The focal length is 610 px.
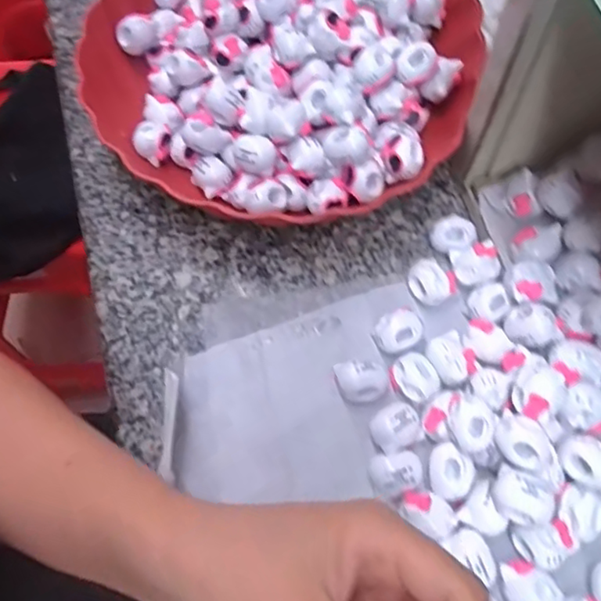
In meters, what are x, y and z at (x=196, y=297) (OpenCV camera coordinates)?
(-0.060, -0.002, 0.350)

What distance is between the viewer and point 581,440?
285mm

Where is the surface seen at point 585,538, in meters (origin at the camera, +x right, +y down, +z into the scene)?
(0.128, 0.106, 0.281)

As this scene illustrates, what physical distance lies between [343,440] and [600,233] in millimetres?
168

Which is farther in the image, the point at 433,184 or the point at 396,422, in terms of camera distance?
the point at 433,184

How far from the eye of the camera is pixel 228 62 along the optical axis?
38.0cm

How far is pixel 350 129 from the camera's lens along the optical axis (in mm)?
324

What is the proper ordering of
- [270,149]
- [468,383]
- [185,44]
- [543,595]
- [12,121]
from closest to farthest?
[543,595], [468,383], [270,149], [185,44], [12,121]

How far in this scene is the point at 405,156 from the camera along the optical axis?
33.6cm

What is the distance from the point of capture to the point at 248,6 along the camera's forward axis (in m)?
0.384

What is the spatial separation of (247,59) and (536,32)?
0.188 meters

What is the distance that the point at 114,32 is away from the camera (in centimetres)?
38.9

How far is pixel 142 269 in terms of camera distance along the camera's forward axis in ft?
1.177

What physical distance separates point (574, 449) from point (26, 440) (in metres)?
0.245

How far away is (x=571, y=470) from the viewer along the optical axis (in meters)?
0.283

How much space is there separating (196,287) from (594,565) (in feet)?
0.792

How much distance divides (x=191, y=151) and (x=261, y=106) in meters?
0.055

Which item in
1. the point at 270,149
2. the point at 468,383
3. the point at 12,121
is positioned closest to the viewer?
the point at 468,383

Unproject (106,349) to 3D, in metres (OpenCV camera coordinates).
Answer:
(-0.109, 0.027, 0.342)

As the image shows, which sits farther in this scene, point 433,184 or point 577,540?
point 433,184

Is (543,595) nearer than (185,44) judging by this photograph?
Yes

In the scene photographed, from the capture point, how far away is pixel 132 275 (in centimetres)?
35.8

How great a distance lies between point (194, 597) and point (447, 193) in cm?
26.8
